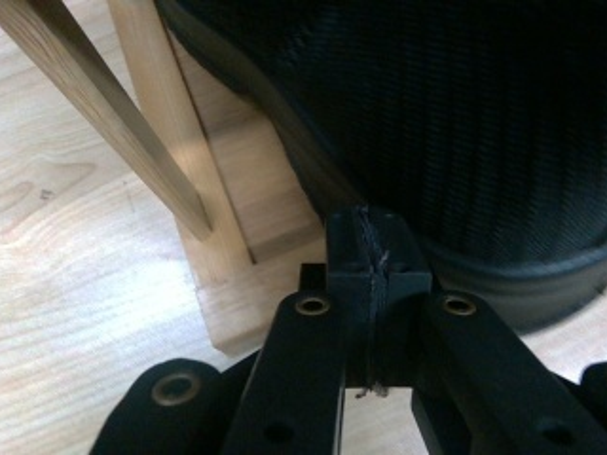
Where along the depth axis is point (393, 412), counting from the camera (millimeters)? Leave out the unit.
127
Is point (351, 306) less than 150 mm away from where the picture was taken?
yes
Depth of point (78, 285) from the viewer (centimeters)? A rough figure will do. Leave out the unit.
15
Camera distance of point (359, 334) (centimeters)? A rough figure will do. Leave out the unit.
8
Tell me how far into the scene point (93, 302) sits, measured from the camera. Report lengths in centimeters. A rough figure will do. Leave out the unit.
15
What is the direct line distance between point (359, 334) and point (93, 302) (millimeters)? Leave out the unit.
109
